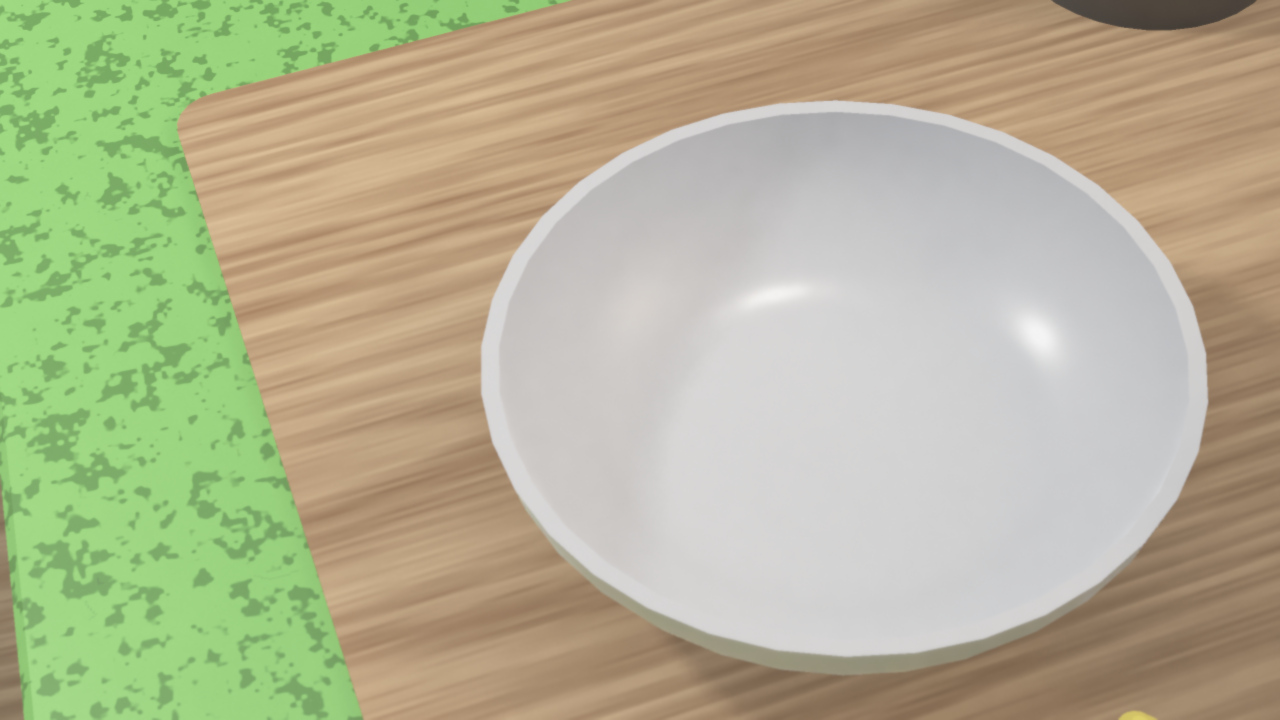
Q1. For the log: distance between the bowl @ (x=843, y=385) and the surface at (x=1167, y=163)? (Unit: inches)
A1. Around 3.6 inches, point to point.

Q2. Camera-to-surface at (x=1167, y=163) range? (Unit: inches)
A2. Roughly 17.5 inches.

Q3. what's the gap in depth from the surface at (x=999, y=523) to the surface at (x=143, y=11)
(Unit: inches)
A3. The surface at (x=143, y=11) sits 4.1 inches further back.

Q4. Work out how far the bowl @ (x=843, y=385) is from the camera's viewpoint. (Unit: inches)
A4. Roughly 15.9 inches.

Q5. Using depth, how far is the surface at (x=989, y=689) from the surface at (x=816, y=626)? (Unit: inches)
A5. They're about 1.2 inches apart.

